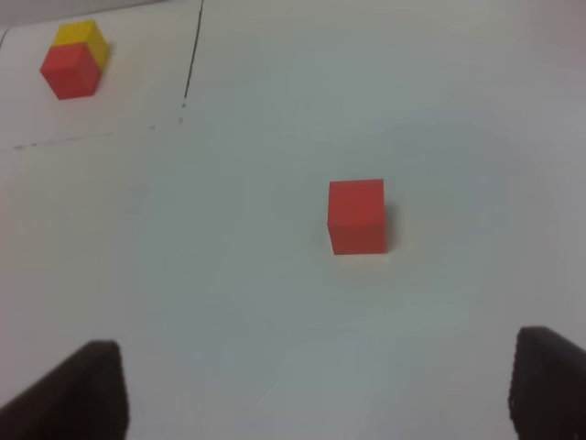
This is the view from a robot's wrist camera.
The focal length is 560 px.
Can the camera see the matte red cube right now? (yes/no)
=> Yes
